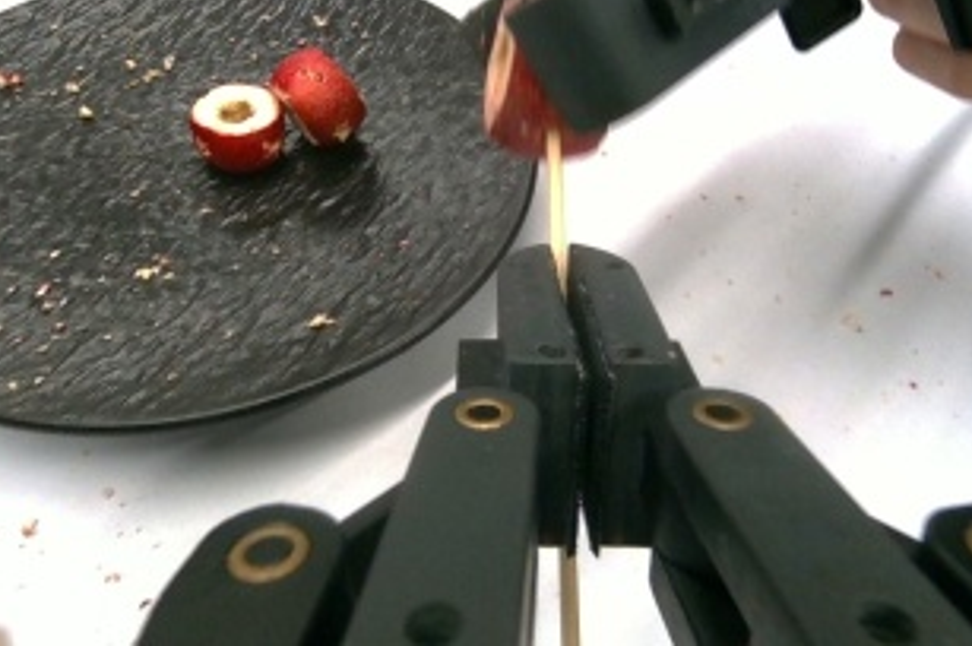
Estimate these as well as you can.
Would the NumPy slice img[:, :img.shape[1] // 2] include the red cored fruit at (239, 125)?
(A) yes
(B) no
A
Is the strip of image to the left of the round black plate at (80, 286) narrower than the strip to its right?
(A) yes
(B) no
A
To centre the round black plate at (80, 286) in a zoomed-in view, which direction should the image itself be dragged, left or right?
(A) right
(B) left
A
